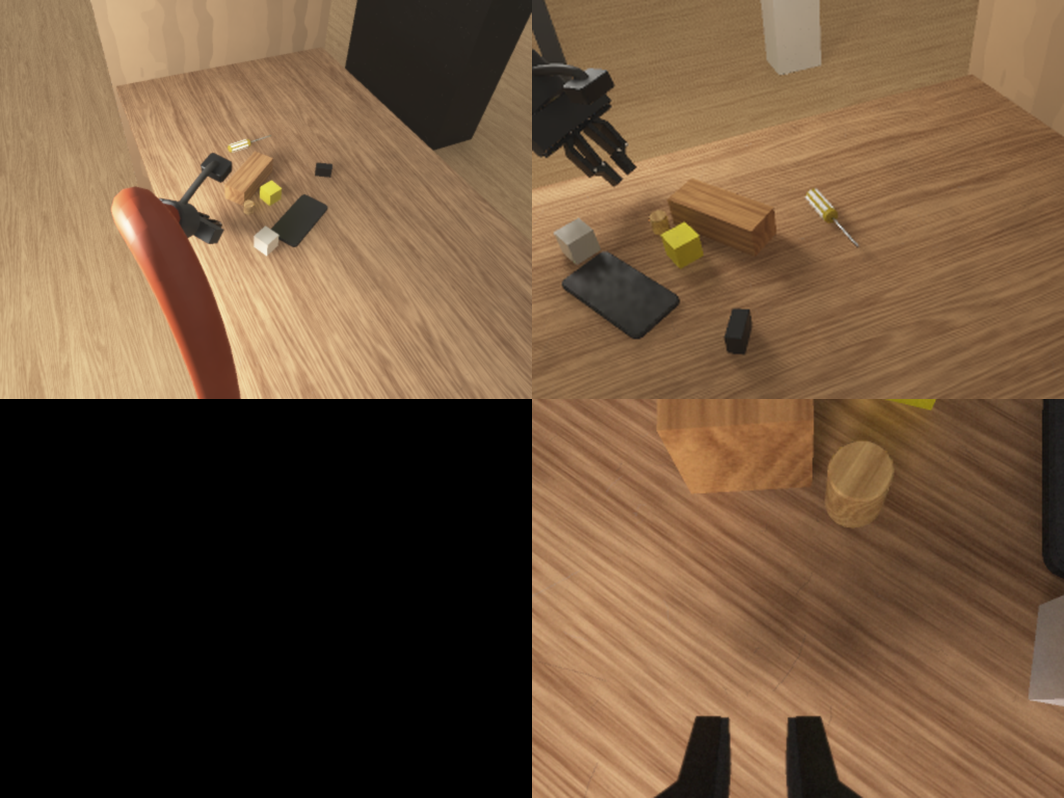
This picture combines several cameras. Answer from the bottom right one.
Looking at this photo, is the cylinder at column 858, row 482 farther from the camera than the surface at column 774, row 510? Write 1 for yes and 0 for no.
0
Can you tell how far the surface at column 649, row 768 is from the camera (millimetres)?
168 mm
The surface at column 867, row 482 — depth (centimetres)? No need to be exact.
17 cm
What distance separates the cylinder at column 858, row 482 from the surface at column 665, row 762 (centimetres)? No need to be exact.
13 cm
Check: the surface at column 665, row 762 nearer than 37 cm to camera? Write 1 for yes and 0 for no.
1
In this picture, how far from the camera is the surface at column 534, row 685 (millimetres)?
177 mm
